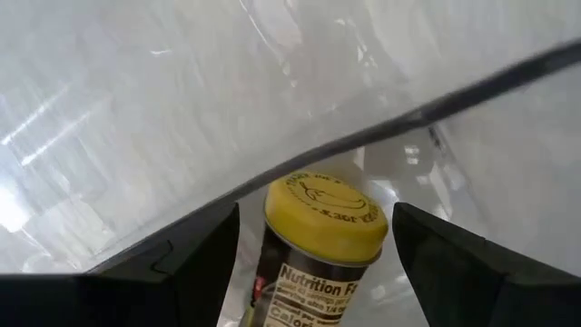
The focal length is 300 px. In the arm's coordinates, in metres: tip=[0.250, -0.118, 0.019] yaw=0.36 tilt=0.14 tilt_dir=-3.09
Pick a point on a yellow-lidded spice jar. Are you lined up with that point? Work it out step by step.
Yellow-lidded spice jar: at (322, 250)
Going straight down, the gripper lands at: (319, 217)
Error right in the image ≈ 0.001 m
Error up in the image ≈ 0.001 m
Image right, in the arm's axes = (cos(yaw), sin(yaw)) = (cos(0.36), sin(0.36)) = (0.936, 0.352)
Image up, in the arm's axes = (-sin(yaw), cos(yaw)) = (-0.352, 0.936)
Move = error right * image right + error up * image up = 0.001 * (0.936, 0.352) + 0.001 * (-0.352, 0.936) = (0.001, 0.001) m
Goal = tip + move = (0.250, -0.118) + (0.001, 0.001) = (0.251, -0.117) m
Length of the move = sqrt(0.001^2 + 0.001^2) = 0.001 m
Lined up (within 0.02 m)? 0.001 < 0.02, so yes
